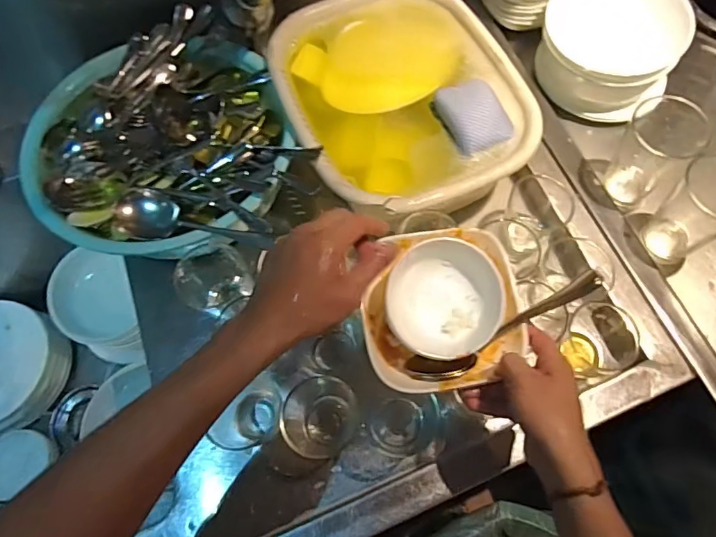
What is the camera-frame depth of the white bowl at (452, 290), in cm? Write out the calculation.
Edge pixels: (445, 236), (445, 361)
Physical span across the line of sight ≈ 11.6 cm
Span in pixels = 361 - 236 = 125 px
Focal length ≈ 500 px
Distance = focal length · physical span / span in pixels = 500 · 11.6 / 125 = 46.4 cm
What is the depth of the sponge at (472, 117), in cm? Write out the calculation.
Edge pixels: (454, 84), (490, 149)
Physical span across the line of sight ≈ 9.2 cm
Span in pixels = √((490 - 454)² + (149 - 84)²) = 74 px
Distance = focal length · physical span / span in pixels = 500 · 9.2 / 74 = 62.2 cm
